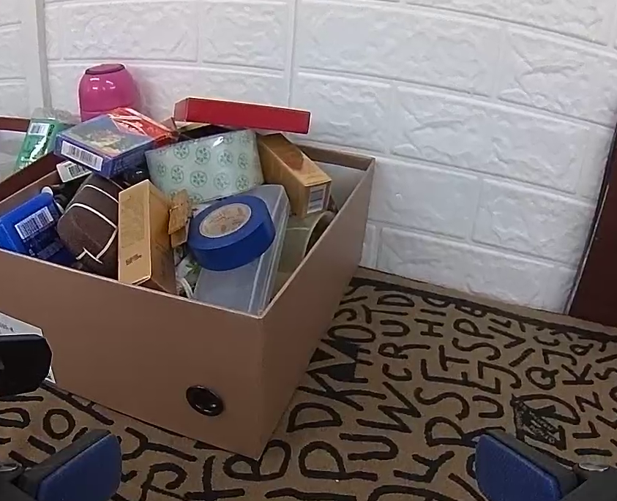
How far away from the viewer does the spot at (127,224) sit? 33.8 cm
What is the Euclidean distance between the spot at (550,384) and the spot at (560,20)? 32.0 cm
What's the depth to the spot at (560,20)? 42.5 cm
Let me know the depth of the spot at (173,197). 38.2 cm
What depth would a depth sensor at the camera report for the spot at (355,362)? 43.6 cm
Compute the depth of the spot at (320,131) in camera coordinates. 54.8 cm
